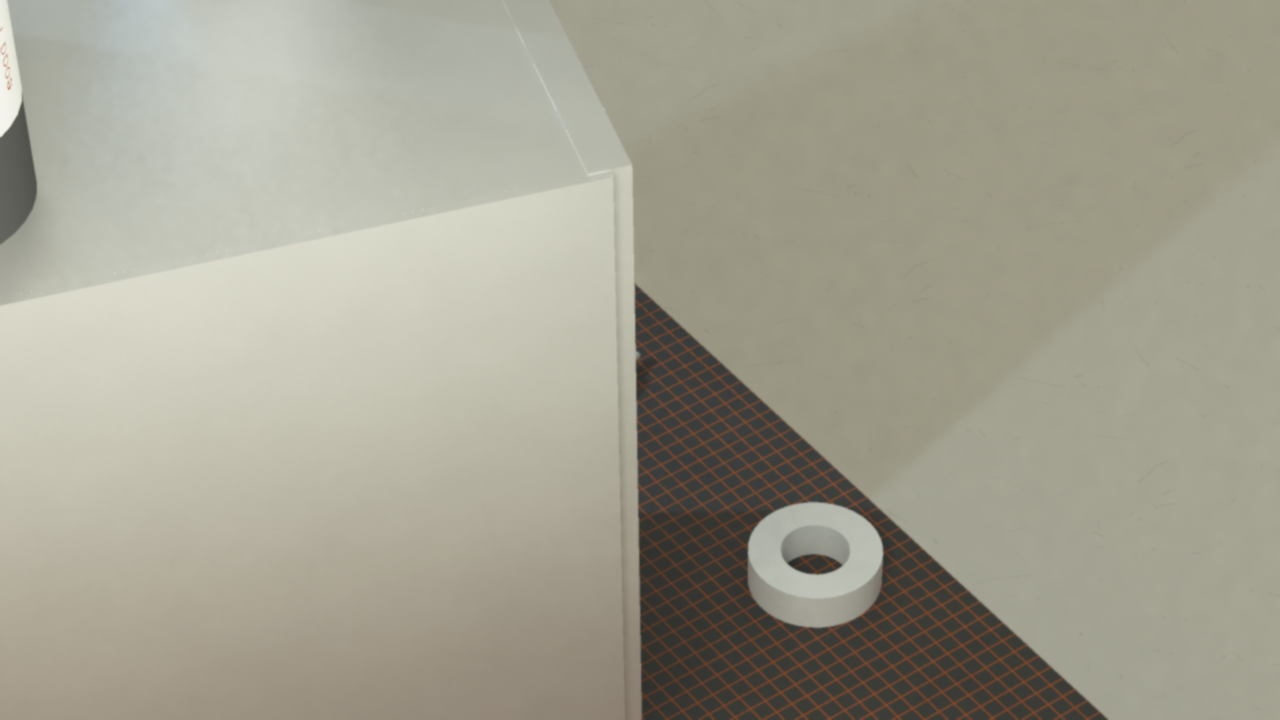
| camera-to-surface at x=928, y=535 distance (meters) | 2.96 |
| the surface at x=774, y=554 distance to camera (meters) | 1.59 |
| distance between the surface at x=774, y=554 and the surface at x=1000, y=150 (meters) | 1.80 |
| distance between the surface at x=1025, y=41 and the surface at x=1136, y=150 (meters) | 0.20 |
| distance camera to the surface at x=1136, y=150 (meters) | 3.34 |
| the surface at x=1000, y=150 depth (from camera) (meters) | 3.34 |
